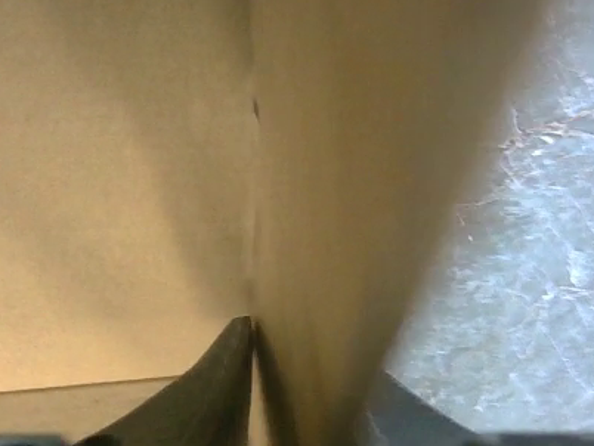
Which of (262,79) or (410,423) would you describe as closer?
(410,423)

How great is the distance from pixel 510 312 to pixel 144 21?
0.556 ft

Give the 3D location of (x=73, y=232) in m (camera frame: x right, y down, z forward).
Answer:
(-0.074, 0.003, 0.190)

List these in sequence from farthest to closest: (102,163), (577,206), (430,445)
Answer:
(577,206) > (102,163) > (430,445)

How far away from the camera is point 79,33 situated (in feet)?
0.660

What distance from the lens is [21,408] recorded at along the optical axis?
0.181 m

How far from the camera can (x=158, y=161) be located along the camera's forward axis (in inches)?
7.81

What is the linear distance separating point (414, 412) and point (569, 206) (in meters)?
0.168

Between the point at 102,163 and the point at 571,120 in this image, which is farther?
the point at 571,120

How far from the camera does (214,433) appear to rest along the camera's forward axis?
8.2 centimetres

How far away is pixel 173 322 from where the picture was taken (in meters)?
0.191

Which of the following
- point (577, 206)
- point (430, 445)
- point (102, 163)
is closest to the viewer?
point (430, 445)

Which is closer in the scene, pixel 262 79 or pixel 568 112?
pixel 262 79

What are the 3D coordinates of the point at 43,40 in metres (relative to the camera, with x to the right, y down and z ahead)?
(-0.087, -0.062, 0.199)

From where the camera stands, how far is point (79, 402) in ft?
0.601

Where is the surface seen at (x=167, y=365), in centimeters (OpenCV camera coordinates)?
(-4.3, 4.7, 19.0)

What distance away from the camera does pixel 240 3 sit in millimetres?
210

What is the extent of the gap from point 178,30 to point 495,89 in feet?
0.397

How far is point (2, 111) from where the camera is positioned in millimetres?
193

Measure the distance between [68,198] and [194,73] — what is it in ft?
0.200

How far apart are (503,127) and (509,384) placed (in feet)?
0.320

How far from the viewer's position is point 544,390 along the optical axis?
0.213 meters

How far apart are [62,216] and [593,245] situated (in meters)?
0.196
